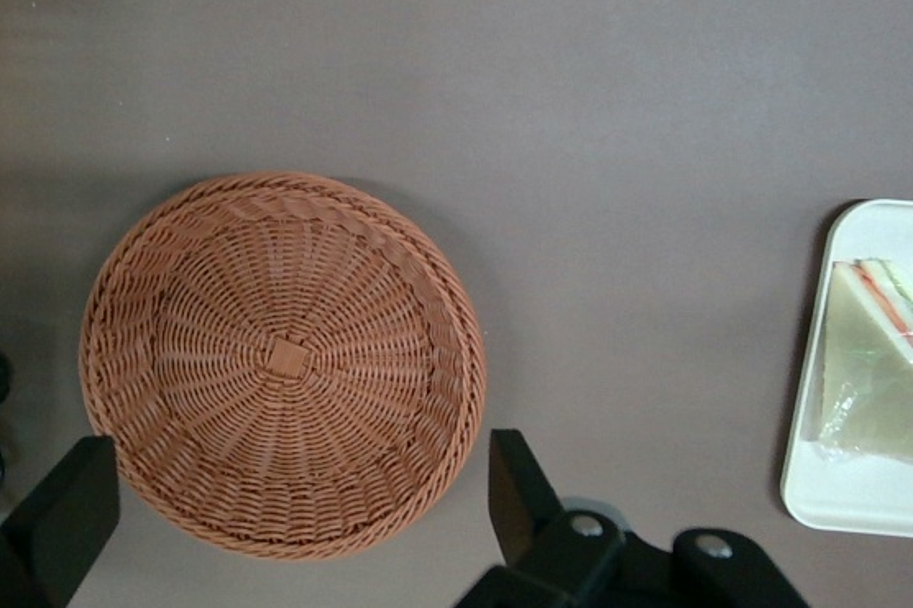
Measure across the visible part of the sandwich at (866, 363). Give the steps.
Actual span ≈ 15.4 cm
Opposite edges: (866, 260), (866, 452)
Apparent span = 452 - 260 = 192 px
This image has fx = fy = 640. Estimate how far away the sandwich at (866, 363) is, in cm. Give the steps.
Distance from the camera = focal length * actual span / apparent span = 640 * 15.4 / 192 = 51.3 cm
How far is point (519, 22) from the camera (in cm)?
46.0
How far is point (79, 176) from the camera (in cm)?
49.3
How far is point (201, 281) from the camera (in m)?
0.488
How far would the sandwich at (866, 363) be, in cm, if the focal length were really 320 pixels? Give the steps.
Distance from the camera = focal length * actual span / apparent span = 320 * 15.4 / 192 = 25.7 cm
